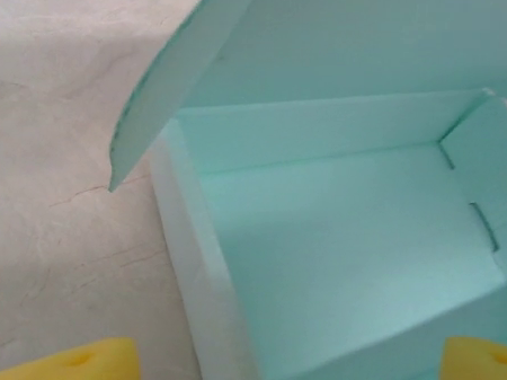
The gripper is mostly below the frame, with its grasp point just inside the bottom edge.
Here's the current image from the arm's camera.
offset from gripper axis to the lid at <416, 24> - Right by 37 millimetres / up by 61 millimetres.
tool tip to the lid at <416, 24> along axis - 67 millimetres.
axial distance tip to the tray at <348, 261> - 83 millimetres.
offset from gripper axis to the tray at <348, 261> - Right by 25 millimetres / down by 32 millimetres.
